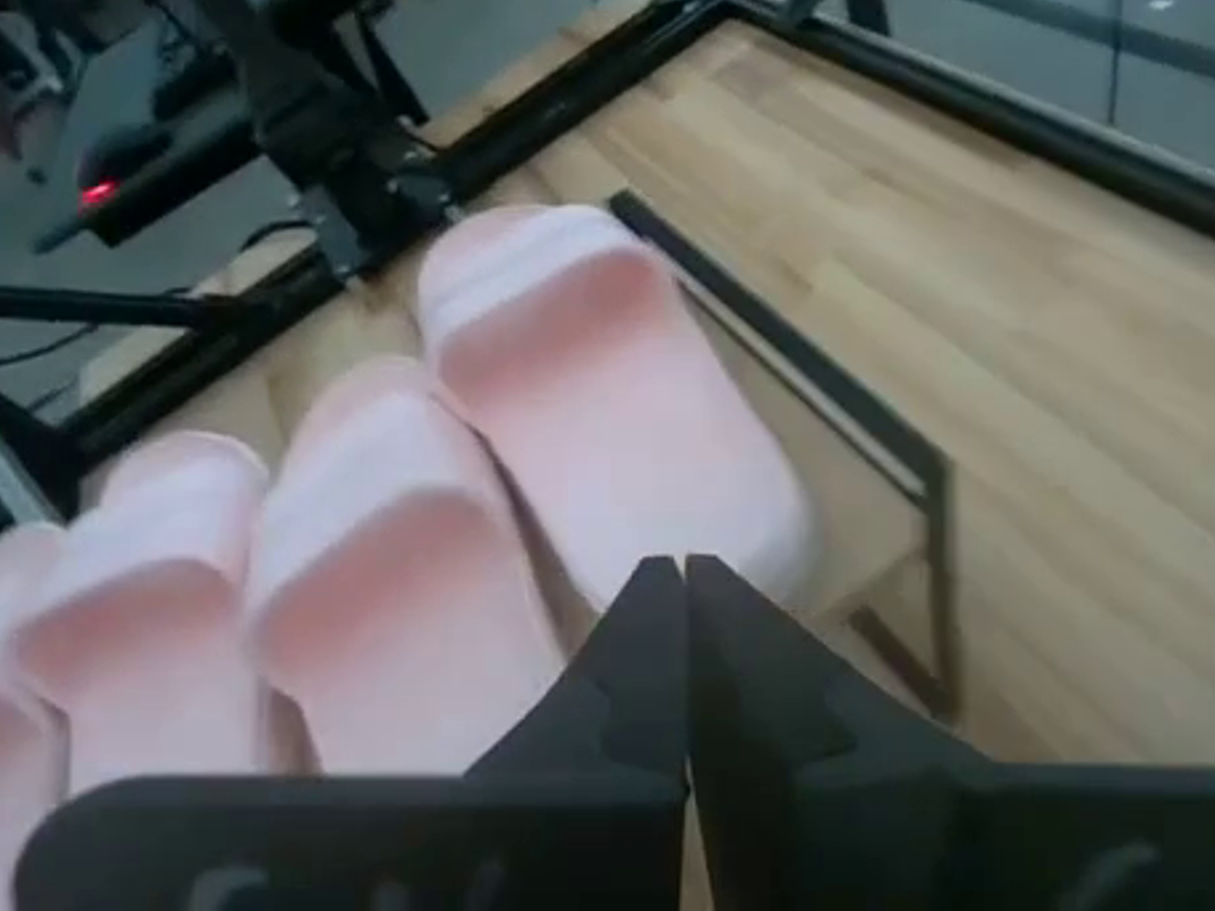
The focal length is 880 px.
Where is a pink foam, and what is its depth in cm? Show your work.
Position in the image: (571, 355)
Endpoints: (514, 479), (714, 357)
Size in pixels = √((714 − 514)² + (479 − 357)²) = 234 px
Physical size ≈ 8.1 cm
Distance from the camera = focal length × physical size ÷ size in pixels = 880 × 8.1 ÷ 234 = 30.5 cm
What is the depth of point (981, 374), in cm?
46.0
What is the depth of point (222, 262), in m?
0.981
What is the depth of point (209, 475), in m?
0.358
